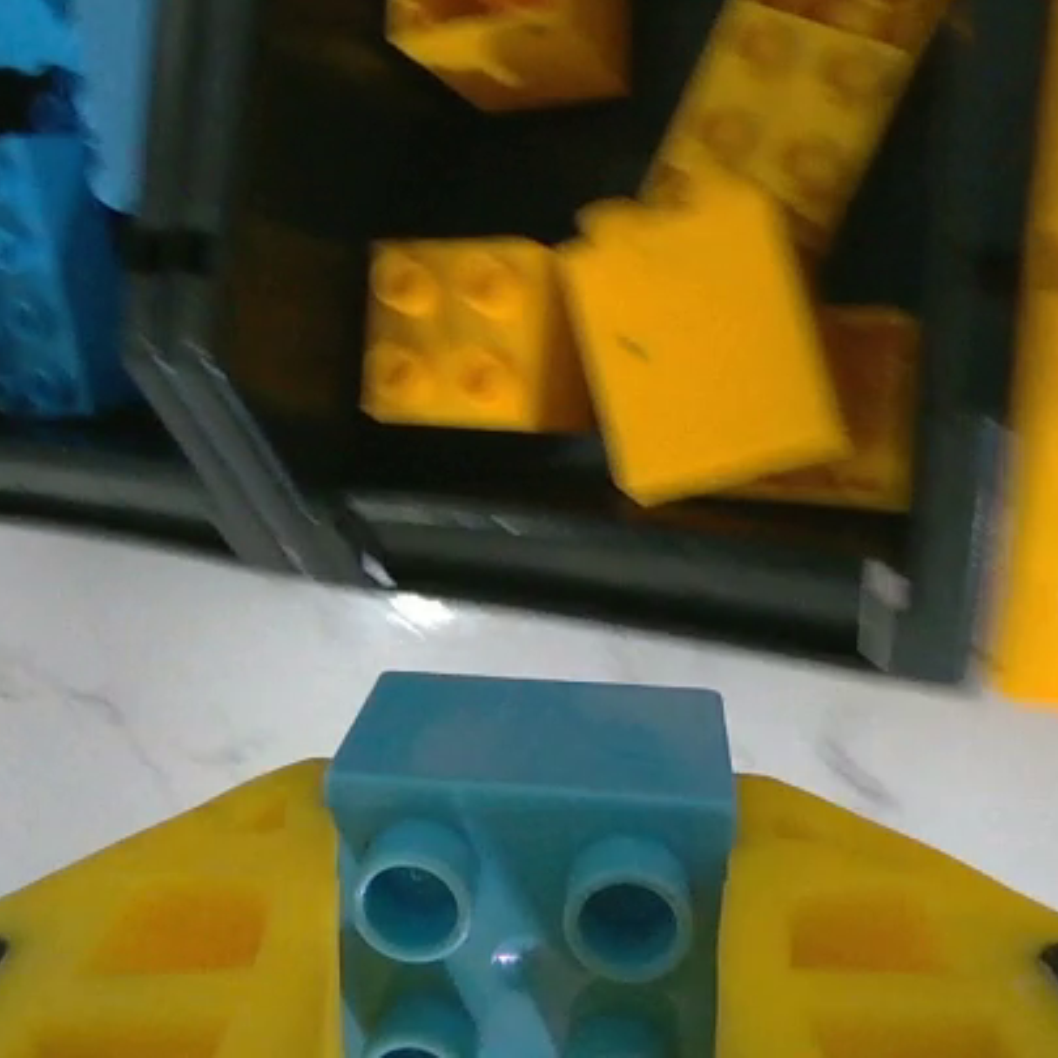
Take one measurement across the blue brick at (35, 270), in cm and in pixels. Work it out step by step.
Physical size: about 6.3 cm
Edges: (1, 137), (72, 412)
Size in the image = sqrt((72 - 1)^2 + (412 - 137)^2) = 284 px
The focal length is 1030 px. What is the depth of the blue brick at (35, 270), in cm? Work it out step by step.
Depth = focal length * physical size / size in the image = 1030 * 6.3 / 284 = 22.8 cm
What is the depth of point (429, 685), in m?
0.09
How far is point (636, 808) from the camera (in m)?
0.07
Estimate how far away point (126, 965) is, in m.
0.06
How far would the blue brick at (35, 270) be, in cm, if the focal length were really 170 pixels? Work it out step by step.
Depth = focal length * physical size / size in the image = 170 * 6.3 / 284 = 3.8 cm
